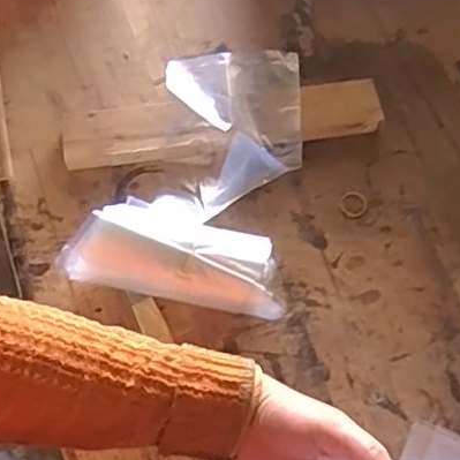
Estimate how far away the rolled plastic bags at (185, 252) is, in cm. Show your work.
Endpoints: (59, 257), (284, 304)
Actual size ≈ 19.4 cm
Apparent size = √((284 − 59)² + (304 − 257)²) = 230 px
Focal length ≈ 650 px
Depth = focal length × actual size / apparent size = 650 × 19.4 / 230 = 54.8 cm
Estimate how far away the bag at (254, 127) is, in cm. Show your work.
Endpoints: (209, 54), (209, 222)
Actual size ≈ 15.4 cm
Apparent size = 222 − 54 = 168 px
Depth = focal length × actual size / apparent size = 650 × 15.4 / 168 = 59.6 cm
